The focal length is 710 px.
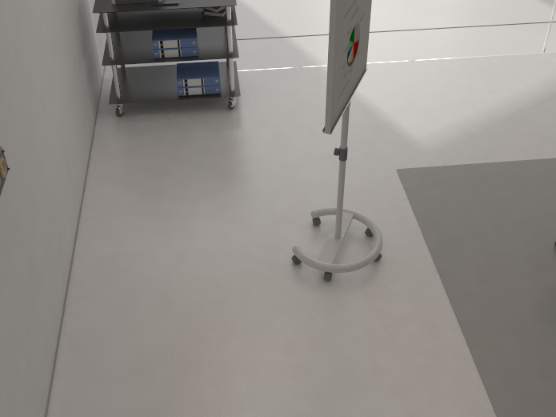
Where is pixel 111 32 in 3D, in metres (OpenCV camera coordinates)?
(-1.16, -1.23, 4.92)

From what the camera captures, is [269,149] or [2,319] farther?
[269,149]

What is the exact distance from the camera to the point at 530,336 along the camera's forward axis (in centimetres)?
369

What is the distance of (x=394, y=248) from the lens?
4.22 metres

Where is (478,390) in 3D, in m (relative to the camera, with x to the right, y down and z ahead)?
(0.96, 0.87, 3.44)

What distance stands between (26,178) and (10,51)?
580 mm

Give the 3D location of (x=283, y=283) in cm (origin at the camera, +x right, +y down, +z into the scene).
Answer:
(3, 42, 400)

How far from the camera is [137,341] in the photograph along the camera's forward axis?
12.1 ft

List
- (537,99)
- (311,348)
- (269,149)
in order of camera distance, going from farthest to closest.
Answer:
(537,99) → (269,149) → (311,348)

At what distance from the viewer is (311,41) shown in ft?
19.1

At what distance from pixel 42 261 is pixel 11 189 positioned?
549 millimetres

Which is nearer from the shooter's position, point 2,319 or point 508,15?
point 2,319

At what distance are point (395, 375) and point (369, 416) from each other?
0.28m

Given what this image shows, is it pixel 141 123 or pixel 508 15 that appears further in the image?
pixel 508 15

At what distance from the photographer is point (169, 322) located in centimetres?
378

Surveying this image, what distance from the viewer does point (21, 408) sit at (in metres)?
2.97

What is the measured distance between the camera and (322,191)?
4.65 meters

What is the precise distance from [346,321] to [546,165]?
6.64ft

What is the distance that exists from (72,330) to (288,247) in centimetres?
131

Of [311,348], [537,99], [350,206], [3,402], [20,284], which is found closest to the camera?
[3,402]

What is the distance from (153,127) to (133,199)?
2.80 feet

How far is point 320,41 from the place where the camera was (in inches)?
229

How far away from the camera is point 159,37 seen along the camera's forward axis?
200 inches
